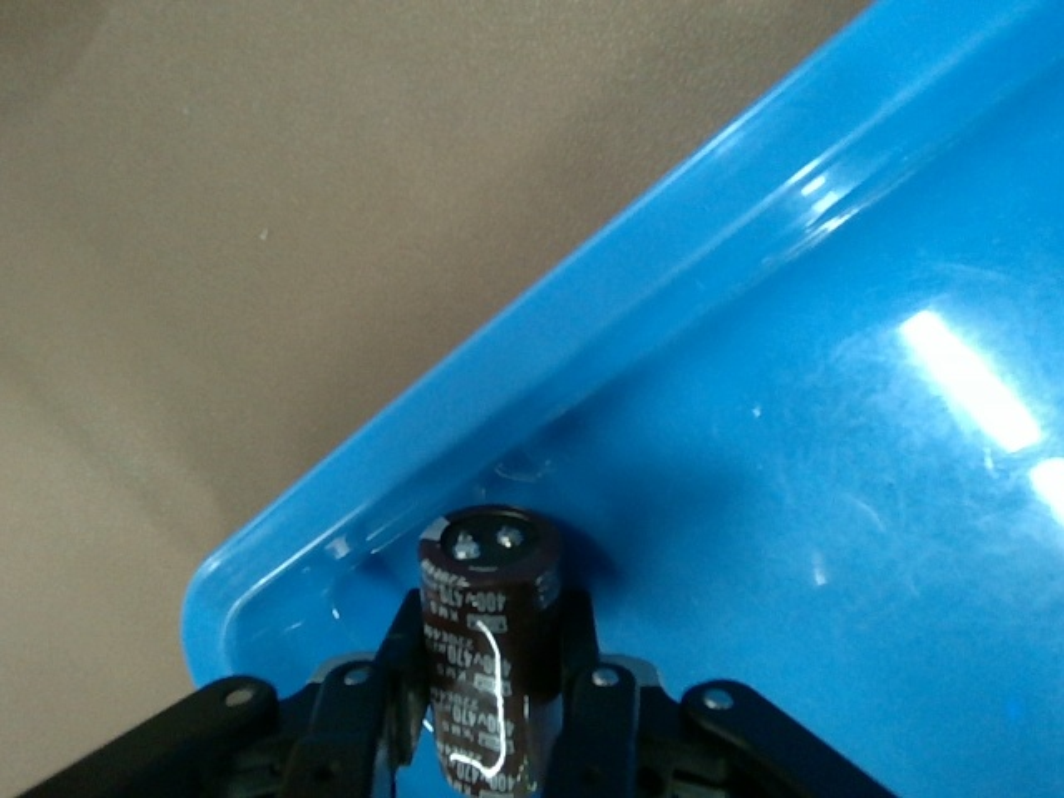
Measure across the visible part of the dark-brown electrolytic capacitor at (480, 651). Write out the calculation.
Real size: about 2.6 cm
Endpoints: (429, 651), (556, 651)
Apparent size = 556 - 429 = 127 px
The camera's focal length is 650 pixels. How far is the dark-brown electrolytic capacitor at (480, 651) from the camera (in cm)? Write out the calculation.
Depth = focal length * real size / apparent size = 650 * 2.6 / 127 = 13.3 cm
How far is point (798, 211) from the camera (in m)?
0.103
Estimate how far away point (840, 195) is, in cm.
11.0
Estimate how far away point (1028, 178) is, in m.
0.108
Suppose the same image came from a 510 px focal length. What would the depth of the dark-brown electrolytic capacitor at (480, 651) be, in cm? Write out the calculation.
Depth = focal length * real size / apparent size = 510 * 2.6 / 127 = 10.4 cm
